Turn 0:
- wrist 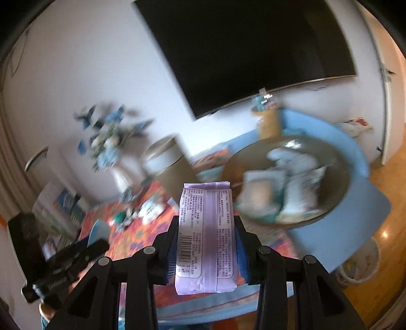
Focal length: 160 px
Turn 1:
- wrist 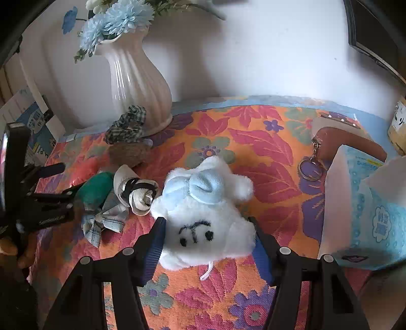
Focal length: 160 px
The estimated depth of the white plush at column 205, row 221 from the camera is 9.4 cm.
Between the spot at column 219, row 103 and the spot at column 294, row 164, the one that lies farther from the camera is the spot at column 219, row 103.
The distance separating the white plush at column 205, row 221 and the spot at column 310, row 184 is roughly 11.1 cm.
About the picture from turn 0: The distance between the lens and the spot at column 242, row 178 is 35.1 cm.
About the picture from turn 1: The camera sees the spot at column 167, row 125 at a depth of 23.1 cm.
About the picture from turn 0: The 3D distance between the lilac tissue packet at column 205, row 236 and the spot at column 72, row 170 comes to 83.3 cm.
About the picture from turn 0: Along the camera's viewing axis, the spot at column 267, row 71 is 40.7 cm out.
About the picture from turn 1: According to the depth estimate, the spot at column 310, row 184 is 12.9 cm from the camera.
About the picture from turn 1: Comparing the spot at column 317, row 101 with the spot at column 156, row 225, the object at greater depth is the spot at column 317, row 101.
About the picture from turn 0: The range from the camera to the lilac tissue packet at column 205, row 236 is 10.2 cm.
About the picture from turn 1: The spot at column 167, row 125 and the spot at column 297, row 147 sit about 19.0 cm from each other.
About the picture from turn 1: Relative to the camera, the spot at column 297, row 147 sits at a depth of 15.9 cm.
